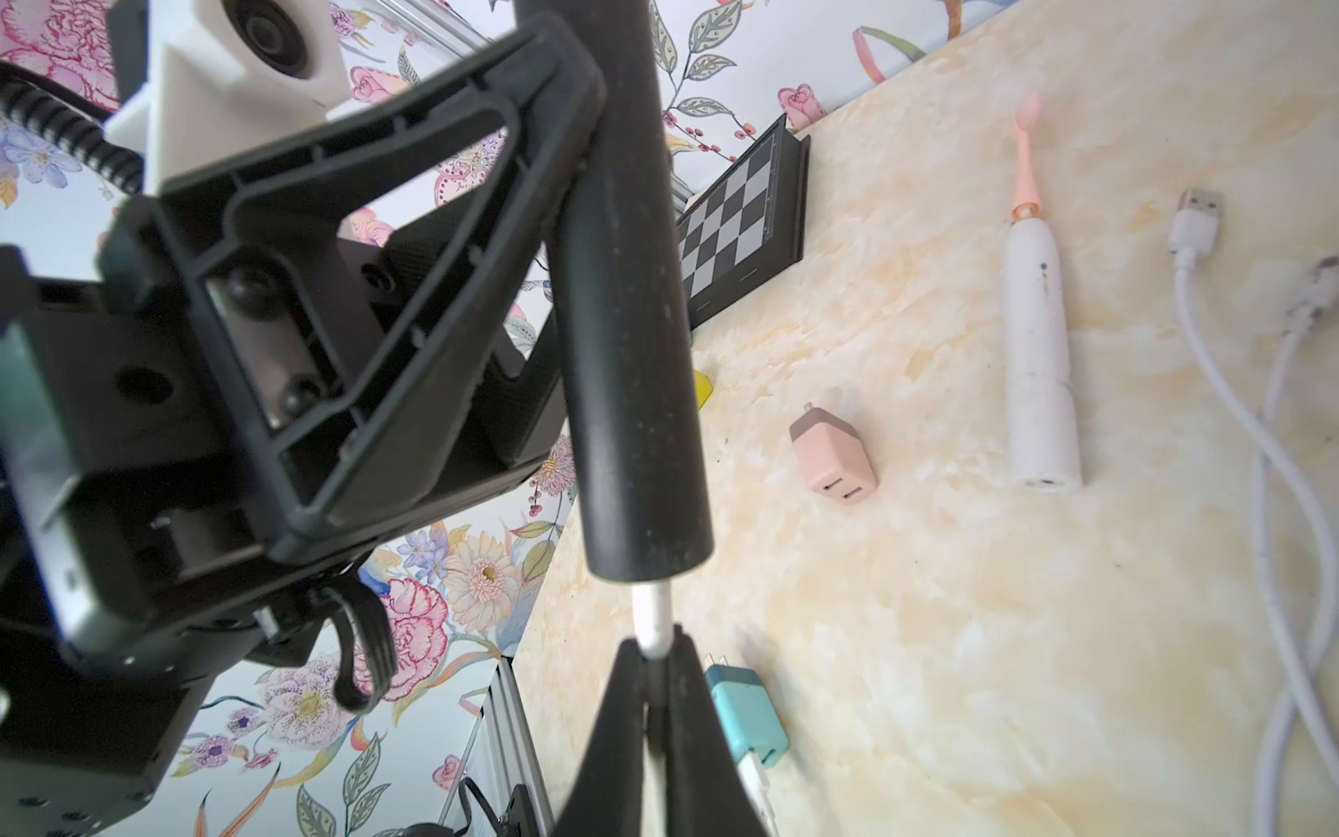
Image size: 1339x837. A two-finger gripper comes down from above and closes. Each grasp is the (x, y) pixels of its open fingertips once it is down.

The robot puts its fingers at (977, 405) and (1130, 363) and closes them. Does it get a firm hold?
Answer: Yes

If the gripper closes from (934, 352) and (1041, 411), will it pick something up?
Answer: No

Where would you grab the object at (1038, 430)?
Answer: [[988, 317], [1098, 285]]

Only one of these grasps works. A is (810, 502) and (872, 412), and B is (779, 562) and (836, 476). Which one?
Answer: A

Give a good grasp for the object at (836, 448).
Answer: [[824, 534], [868, 394]]

